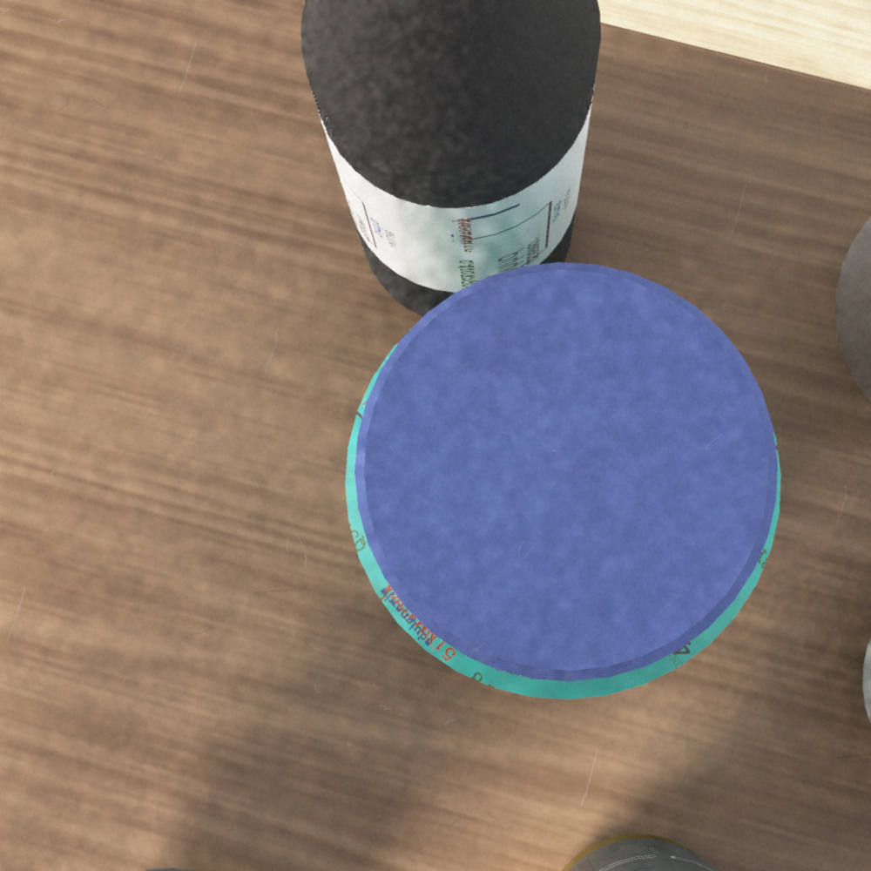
Operator: How much greater is the camera distance to pixel column 784, row 529 than to the jar at column 563, row 481? Give it in millimeters.
Robot: about 137 mm
Operator: How much greater is the camera distance to pixel column 111, row 659 than to pixel column 366, row 471? Give it in millimeters.
Robot: about 137 mm
Operator: How much is the distance from the jar at column 563, row 481 to pixel column 56, row 758? Give it in millimeters.
Robot: about 202 mm
Operator: Give me the difference in range between pixel column 56, row 758 and pixel column 387, row 6, the first being farther. Give it in millimeters.
Robot: about 161 mm
Operator: Depth of pixel column 485, row 448 from the viewer? Give it in millimeters.
Robot: about 314 mm
